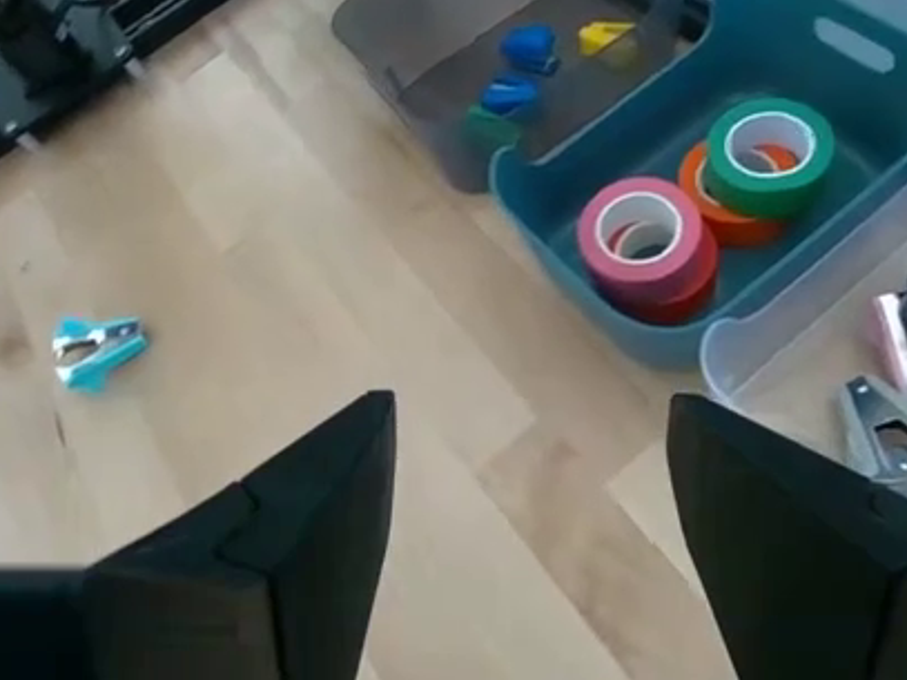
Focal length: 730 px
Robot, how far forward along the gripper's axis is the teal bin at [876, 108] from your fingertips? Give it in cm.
around 29.6 cm
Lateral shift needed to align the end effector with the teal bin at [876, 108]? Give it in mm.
203 mm to the right
